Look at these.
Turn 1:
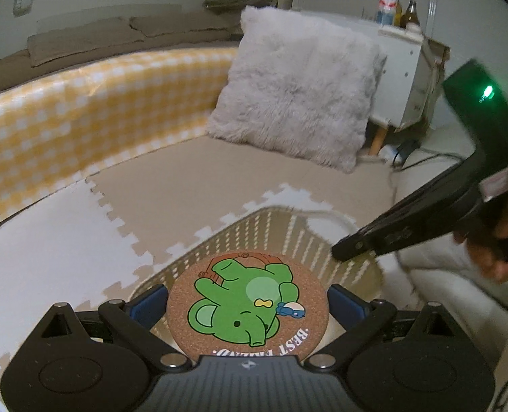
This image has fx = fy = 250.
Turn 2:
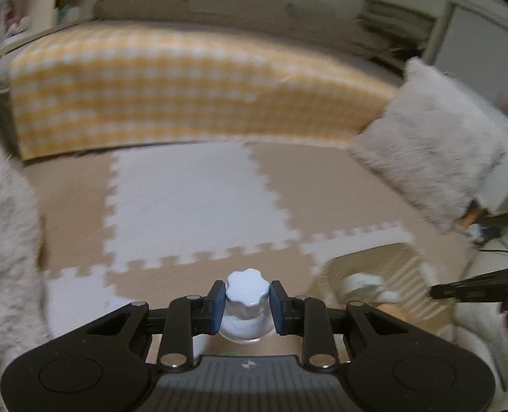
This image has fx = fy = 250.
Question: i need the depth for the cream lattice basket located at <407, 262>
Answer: It's 313 mm away.

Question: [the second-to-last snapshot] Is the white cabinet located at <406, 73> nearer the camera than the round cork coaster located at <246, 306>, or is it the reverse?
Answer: The round cork coaster sits closer.

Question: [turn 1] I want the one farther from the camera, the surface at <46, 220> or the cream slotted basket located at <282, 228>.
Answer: The surface at <46, 220> is the more distant one.

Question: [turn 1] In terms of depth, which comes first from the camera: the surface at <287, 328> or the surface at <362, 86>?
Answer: The surface at <287, 328>, by the look of it.

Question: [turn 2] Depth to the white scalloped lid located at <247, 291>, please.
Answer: Its depth is about 139 mm.

